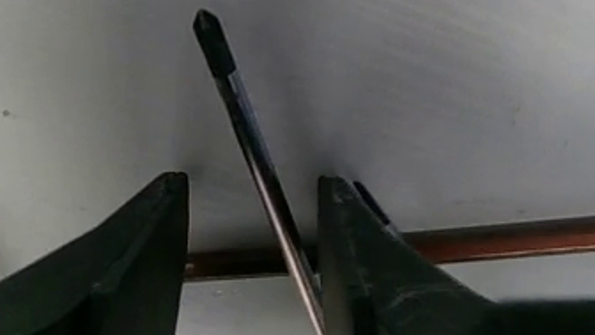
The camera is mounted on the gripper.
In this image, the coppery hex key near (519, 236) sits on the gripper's right.
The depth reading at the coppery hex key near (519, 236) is 151 millimeters.
